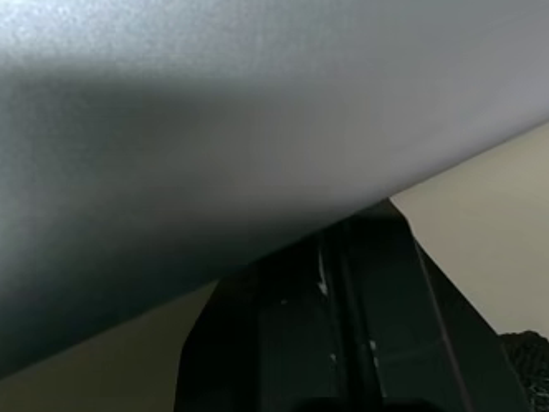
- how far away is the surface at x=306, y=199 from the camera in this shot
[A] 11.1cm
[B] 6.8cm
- [B] 6.8cm
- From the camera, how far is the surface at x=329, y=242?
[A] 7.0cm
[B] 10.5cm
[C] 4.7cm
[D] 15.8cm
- [A] 7.0cm
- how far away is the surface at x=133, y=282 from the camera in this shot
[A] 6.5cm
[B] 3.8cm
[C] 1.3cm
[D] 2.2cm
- [A] 6.5cm
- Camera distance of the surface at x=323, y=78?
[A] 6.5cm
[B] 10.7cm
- [A] 6.5cm
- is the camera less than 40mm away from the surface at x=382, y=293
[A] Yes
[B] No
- [B] No
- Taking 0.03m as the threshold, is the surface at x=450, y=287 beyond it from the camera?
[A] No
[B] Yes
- [B] Yes
